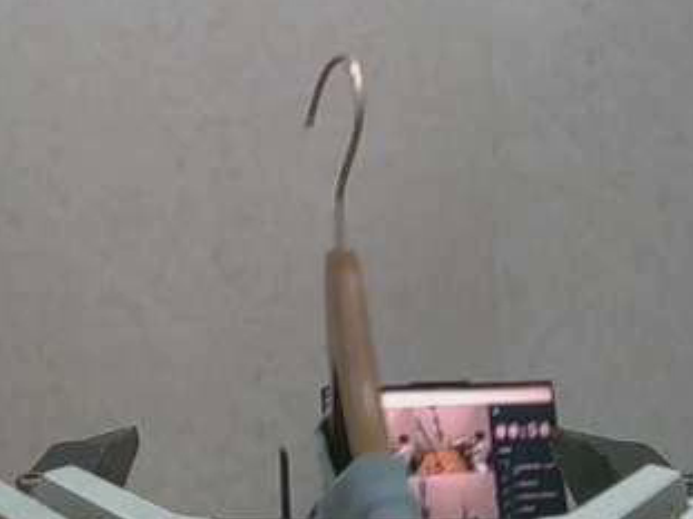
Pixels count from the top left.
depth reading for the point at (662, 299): 149 cm.
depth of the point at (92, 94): 133 cm.
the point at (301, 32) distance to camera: 139 cm.
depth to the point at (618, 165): 148 cm.
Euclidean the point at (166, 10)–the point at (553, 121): 66 cm.
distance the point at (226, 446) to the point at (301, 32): 67 cm.
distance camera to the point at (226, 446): 136 cm.
